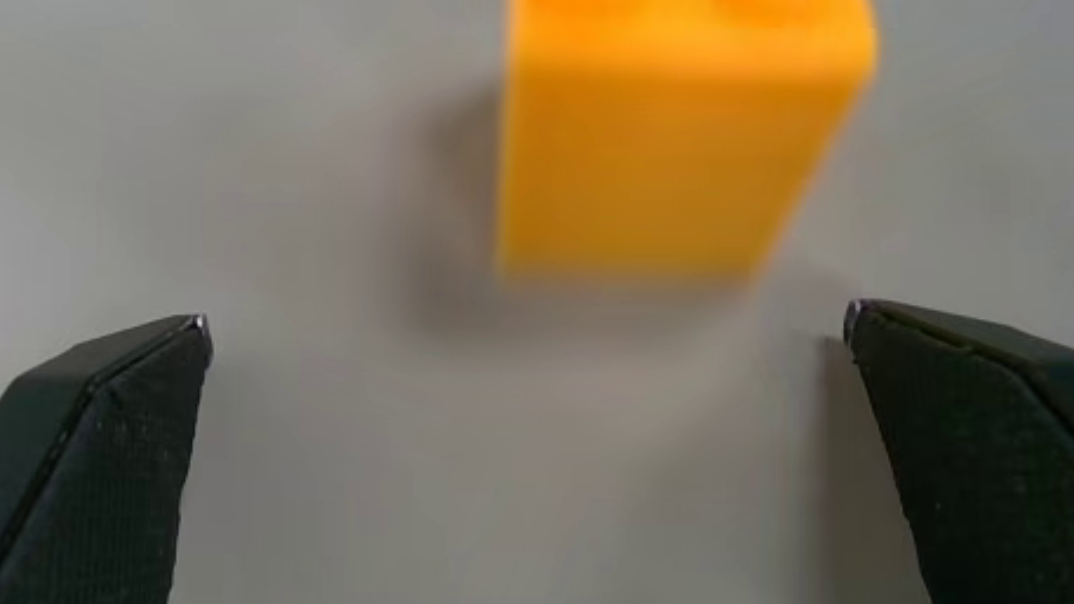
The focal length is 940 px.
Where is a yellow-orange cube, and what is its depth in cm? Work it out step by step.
Position in the image: (685, 34)
Edge pixels: (507, 25), (871, 37)
Apparent size = sqrt((871 - 507)^2 + (37 - 25)^2) = 364 px
Physical size: about 3.1 cm
Distance = focal length * physical size / apparent size = 940 * 3.1 / 364 = 8.0 cm
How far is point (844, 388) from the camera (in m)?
0.101
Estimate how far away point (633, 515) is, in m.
0.093
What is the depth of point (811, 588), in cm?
9.0
